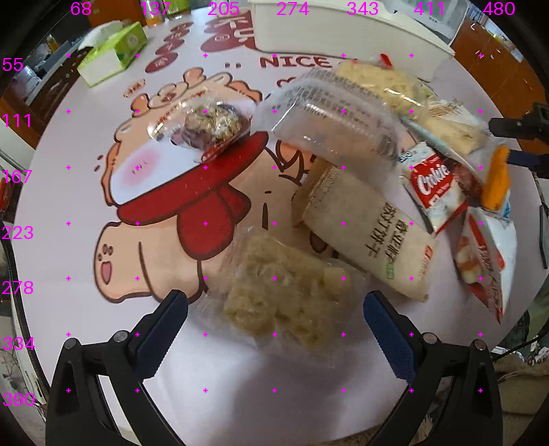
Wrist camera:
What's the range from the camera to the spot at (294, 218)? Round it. 6 inches.
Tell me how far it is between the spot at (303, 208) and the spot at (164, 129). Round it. 6 inches.
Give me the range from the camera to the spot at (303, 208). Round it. 5 inches.
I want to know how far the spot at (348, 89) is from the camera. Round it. 5 inches.
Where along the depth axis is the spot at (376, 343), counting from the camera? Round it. 5 inches.
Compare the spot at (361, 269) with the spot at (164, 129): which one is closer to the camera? The spot at (361, 269).
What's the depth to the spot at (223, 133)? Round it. 5 inches.
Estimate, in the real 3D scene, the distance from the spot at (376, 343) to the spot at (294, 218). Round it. 4 inches.
